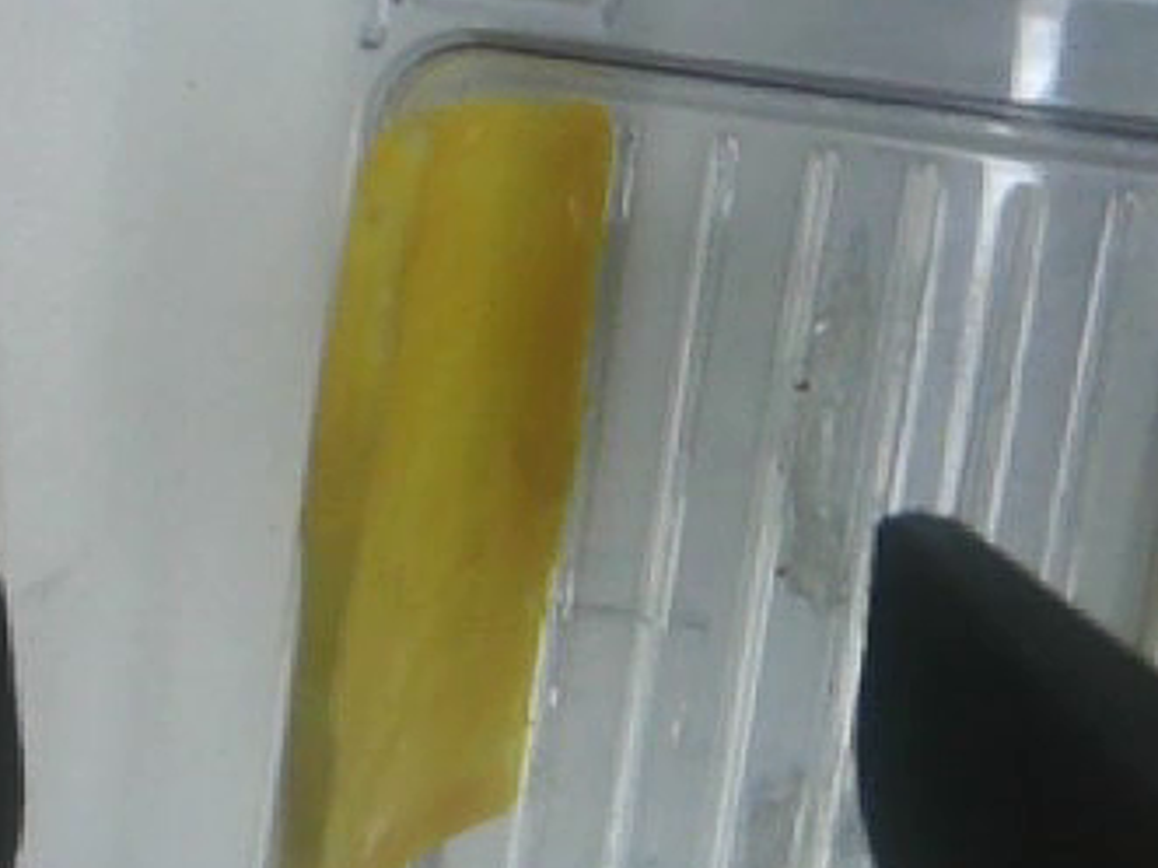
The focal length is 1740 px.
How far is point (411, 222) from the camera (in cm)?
18.9
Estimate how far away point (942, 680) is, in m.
0.103
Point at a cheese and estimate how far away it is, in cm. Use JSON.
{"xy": [442, 449], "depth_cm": 18.6}
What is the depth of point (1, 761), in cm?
11.6
